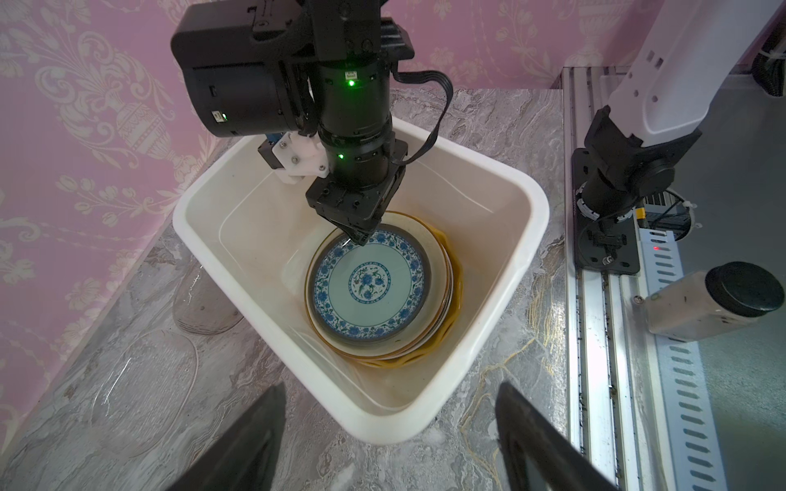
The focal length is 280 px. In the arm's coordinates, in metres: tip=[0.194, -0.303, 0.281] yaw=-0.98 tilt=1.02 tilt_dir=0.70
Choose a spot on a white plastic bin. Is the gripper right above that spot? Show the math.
White plastic bin: pixel (378, 426)
Spot straight below the gripper: (414, 406)
Error right in the picture: about -0.022 m
Error up in the picture: about -0.010 m
Picture right, in the arm's axes = (cos(yaw), sin(yaw)) = (cos(-0.98), sin(-0.98)) = (0.557, -0.830)
Picture up, in the arm's axes = (-sin(yaw), cos(yaw)) = (0.830, 0.557)
Move = error right * picture right + error up * picture up = -0.022 * (0.557, -0.830) + (-0.010) * (0.830, 0.557) = (-0.021, 0.013) m
New position = tip + move = (0.194, -0.303) + (-0.021, 0.013) = (0.173, -0.290) m
Length of the move = sqrt((-0.021)^2 + 0.013^2) = 0.025 m
Lined up (within 0.02 m)? 0.025 >= 0.02, so no
